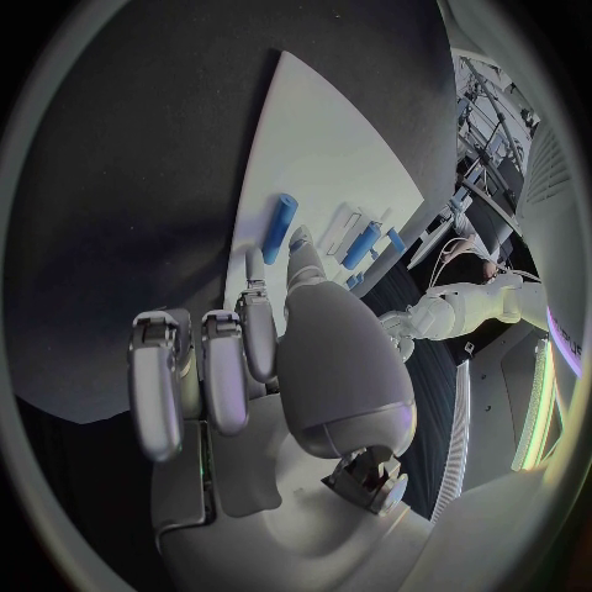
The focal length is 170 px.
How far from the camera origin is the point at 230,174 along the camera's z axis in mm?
86

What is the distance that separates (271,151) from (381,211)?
198 millimetres

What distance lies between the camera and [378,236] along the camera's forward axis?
18.6 centimetres

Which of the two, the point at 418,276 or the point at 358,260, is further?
the point at 418,276

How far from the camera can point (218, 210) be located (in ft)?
0.328

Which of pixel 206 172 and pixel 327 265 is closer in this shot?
pixel 206 172

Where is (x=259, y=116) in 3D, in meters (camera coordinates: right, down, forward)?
(-0.018, -0.079, 0.070)

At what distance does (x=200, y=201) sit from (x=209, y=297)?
0.297 ft

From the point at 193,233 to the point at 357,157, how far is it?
0.142 metres

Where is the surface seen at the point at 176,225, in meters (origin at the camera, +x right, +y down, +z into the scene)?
(-0.074, -0.036, 0.089)

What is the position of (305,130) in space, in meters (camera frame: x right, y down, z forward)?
(0.009, -0.083, 0.085)

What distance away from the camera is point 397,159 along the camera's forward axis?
146mm

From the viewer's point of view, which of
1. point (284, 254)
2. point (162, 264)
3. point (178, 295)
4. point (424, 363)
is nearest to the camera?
point (162, 264)

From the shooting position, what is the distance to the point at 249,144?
80mm

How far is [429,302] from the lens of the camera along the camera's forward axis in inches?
12.93

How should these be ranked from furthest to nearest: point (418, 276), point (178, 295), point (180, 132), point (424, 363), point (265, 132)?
point (418, 276) → point (424, 363) → point (178, 295) → point (265, 132) → point (180, 132)

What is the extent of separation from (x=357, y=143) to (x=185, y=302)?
193 millimetres

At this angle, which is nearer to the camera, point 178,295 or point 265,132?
point 265,132

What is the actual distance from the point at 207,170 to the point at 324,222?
0.123m

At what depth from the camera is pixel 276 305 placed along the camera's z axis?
255 millimetres

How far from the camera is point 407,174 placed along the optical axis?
0.178 m

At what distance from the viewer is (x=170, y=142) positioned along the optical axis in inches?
2.16

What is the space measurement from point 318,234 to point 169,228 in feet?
0.474
